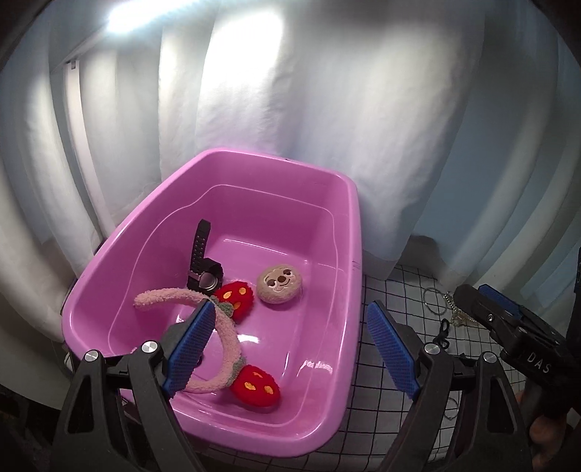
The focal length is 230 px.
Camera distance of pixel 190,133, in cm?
About 35.6 cm
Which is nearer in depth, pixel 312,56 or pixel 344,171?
Pixel 312,56
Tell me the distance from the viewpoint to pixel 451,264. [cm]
About 39.5 cm
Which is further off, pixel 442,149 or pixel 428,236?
Pixel 428,236
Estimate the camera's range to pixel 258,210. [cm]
About 39.7 cm
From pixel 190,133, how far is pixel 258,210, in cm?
About 19.6 cm
